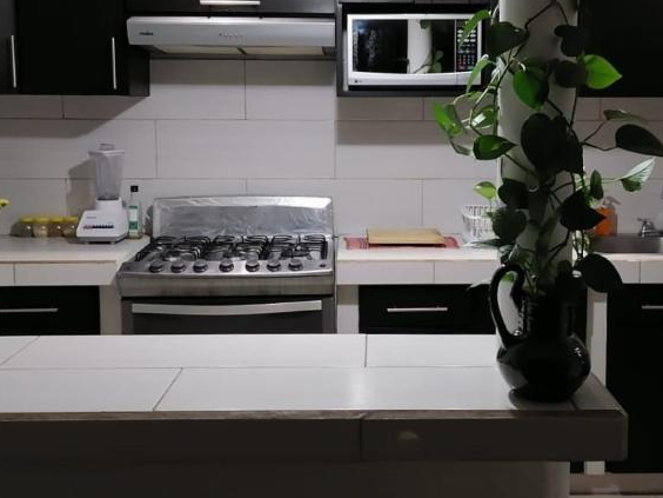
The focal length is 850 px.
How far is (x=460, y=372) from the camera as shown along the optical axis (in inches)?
68.3

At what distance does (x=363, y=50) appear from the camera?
3.21 metres

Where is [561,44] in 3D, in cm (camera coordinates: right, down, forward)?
(41, -36, 147)

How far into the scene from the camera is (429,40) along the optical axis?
319cm

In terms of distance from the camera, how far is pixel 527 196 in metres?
1.48

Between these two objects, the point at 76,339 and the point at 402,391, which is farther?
the point at 76,339

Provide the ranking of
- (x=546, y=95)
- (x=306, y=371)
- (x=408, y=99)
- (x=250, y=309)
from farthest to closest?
(x=408, y=99), (x=250, y=309), (x=306, y=371), (x=546, y=95)

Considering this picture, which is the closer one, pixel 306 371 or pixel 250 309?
pixel 306 371

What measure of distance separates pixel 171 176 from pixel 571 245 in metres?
2.41

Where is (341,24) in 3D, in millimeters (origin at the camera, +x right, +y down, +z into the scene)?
(39, -860, 3204)

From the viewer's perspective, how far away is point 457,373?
1.73m

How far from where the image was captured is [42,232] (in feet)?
11.7

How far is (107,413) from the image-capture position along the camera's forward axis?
157cm

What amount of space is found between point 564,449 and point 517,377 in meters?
0.15

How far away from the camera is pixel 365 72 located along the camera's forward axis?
10.6 ft

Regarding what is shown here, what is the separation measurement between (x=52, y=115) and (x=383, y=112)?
4.61ft

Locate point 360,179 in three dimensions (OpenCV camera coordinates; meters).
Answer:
(0.13, -0.30, 3.69)

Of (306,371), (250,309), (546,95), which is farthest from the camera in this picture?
(250,309)

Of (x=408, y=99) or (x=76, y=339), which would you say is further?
(x=408, y=99)

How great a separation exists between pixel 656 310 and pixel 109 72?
2260mm

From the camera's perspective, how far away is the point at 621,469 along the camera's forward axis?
332 cm

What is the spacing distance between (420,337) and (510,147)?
2.04 ft

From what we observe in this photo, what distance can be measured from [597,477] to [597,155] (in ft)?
4.43
